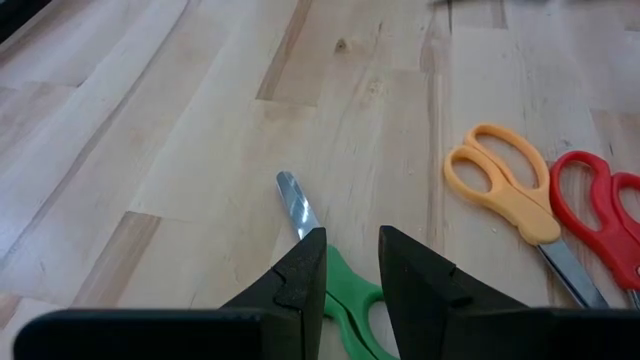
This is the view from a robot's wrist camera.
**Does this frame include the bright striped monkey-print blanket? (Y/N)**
N

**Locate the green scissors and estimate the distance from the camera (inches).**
(340, 290), 5.8 inches

